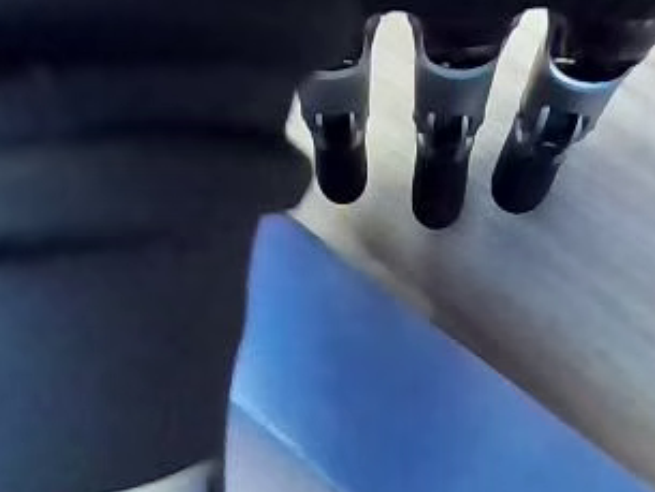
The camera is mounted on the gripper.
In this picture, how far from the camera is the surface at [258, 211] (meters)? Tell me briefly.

Roughly 0.063 metres from the viewpoint.

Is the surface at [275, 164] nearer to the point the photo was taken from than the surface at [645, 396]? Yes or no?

Yes

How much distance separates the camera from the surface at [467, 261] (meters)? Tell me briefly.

Approximately 0.184 metres.

